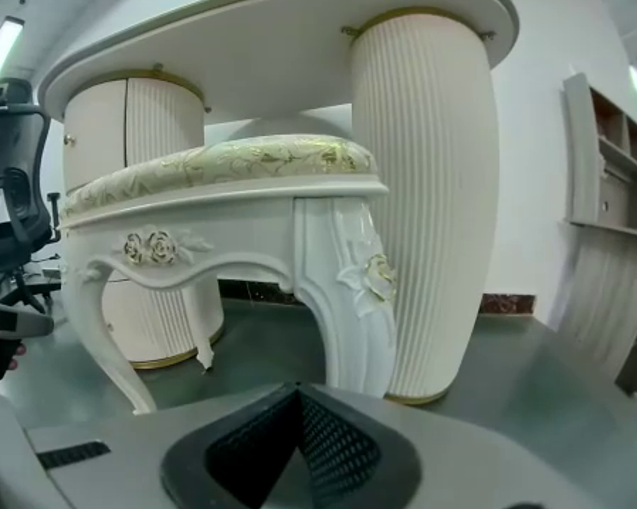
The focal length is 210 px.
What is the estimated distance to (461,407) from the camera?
375mm

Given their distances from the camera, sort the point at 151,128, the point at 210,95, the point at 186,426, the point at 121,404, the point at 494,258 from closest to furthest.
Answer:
the point at 186,426
the point at 121,404
the point at 151,128
the point at 210,95
the point at 494,258

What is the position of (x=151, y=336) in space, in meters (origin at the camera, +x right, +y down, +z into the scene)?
(-0.447, 0.212, 0.446)

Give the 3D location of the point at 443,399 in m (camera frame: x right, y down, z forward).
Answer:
(0.304, 0.329, 0.405)

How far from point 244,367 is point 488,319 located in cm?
99.1

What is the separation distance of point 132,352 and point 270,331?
42.7cm

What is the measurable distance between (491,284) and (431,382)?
72.9 centimetres

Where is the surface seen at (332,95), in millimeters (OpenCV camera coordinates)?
(51, -479, 583)

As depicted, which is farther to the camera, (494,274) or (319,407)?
(494,274)

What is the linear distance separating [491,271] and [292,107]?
1029 millimetres

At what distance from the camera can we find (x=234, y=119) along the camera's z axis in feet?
2.22

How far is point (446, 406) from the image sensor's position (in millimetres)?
385

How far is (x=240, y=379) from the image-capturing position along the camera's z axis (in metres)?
0.46

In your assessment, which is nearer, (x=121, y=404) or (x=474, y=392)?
(x=121, y=404)

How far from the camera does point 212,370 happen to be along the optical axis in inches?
18.64

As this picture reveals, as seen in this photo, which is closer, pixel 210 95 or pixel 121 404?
pixel 121 404

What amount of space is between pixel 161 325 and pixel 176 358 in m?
0.11

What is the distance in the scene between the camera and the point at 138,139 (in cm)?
39.8

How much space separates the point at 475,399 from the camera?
1.289 feet

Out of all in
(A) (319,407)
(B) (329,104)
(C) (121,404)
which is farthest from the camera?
(B) (329,104)

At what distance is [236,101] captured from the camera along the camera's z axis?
0.56 meters

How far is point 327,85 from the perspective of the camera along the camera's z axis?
0.53 m

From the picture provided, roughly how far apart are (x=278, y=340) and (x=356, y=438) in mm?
607
